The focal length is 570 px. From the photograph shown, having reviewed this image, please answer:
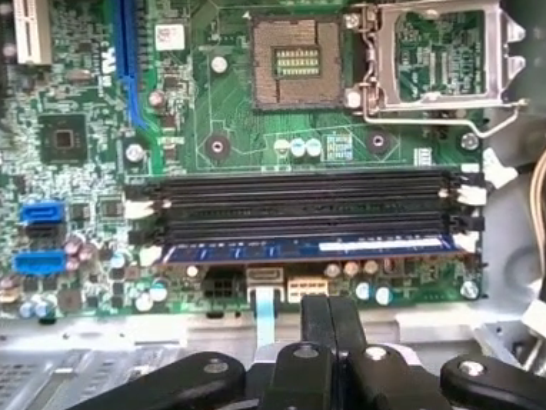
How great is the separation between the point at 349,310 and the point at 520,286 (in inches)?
6.46

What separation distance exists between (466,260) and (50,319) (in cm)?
20.7

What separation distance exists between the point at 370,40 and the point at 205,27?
2.96 inches

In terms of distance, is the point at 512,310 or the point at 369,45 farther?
the point at 512,310

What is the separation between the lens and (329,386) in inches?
4.19

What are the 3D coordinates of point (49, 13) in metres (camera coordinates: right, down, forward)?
(-0.101, -0.087, 0.251)

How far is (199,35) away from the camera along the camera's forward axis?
9.96 inches

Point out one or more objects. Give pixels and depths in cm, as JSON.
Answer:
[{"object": "processor socket", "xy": [298, 63], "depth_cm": 25.4}, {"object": "ram", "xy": [306, 243], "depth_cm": 25.6}]

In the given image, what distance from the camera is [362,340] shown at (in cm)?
13.8

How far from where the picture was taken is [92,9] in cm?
25.1

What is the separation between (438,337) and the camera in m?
0.285

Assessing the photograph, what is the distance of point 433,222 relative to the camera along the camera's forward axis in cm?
26.3

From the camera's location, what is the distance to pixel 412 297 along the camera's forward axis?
0.276 meters

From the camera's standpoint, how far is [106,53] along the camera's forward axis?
25.5cm

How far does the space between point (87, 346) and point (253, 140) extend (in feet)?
0.437

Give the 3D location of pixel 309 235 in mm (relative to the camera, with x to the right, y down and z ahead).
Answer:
(17, 14, 264)

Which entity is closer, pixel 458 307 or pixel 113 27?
pixel 113 27
